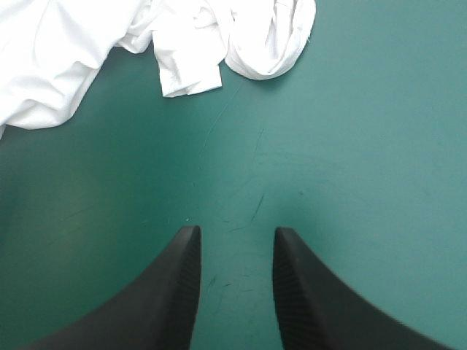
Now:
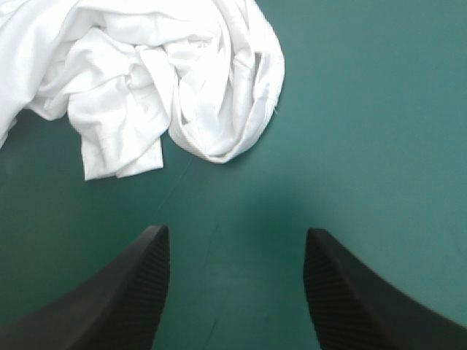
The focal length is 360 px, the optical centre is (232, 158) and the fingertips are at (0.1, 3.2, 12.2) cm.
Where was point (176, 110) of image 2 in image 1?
[232, 40]
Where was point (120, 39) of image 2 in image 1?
out of view
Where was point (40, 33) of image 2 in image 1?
out of view
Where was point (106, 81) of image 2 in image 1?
[180, 20]
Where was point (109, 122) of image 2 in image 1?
[181, 51]
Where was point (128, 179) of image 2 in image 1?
[195, 96]
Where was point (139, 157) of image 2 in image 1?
[204, 78]
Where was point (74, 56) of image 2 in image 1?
[158, 1]
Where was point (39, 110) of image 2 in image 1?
[127, 46]
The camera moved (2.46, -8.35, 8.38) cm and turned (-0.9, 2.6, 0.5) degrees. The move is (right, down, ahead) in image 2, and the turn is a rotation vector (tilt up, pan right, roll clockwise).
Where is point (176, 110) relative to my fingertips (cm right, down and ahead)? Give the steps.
In image 1: (232, 40)
Lens distortion: small
With the camera's turn undone = (232, 40) rotated by (0.9, -2.6, -0.5) degrees = (215, 34)
Disparity in y = 34 - 110 = -76 px
Pixels from centre = 34 - 158 = -124 px
Depth = (focal length * move down - pixels from centre * move ahead) / disparity = (360 * (-8.35) - (-124) * 8.38) / (-76) = (-3006 - (-1039.12)) / (-76) = -1966.88 / (-76) = 25.9 cm
Right of the camera = (x - centre x) * depth / focal length = (176 - 232) * 25.9 / 360 = -4.0 cm
Down from the camera = (y - centre y) * depth / focal length = (110 - 158) * 25.9 / 360 = -3.5 cm
From the fingertips = (right, down, depth) - fingertips = (-4.0, -3.5, 25.9) - (0.1, 3.2, 12.2) = (-4.1, -6.7, 13.7) cm
Between the fingers? no
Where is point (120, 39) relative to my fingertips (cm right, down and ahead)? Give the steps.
In image 1: out of view, so can't triangulate
Estimated depth ~ 27.9 cm
Right of the camera = (x - centre x) * depth / focal length = (120 - 232) * 27.9 / 360 = -8.7 cm
Down from the camera = (y - centre y) * depth / focal length = (39 - 158) * 27.9 / 360 = -9.2 cm
From the fingertips = (right, down, depth) - fingertips = (-8.7, -9.2, 27.9) - (0.1, 3.2, 12.2) = (-8.8, -12.4, 15.7) cm
Between the fingers? no
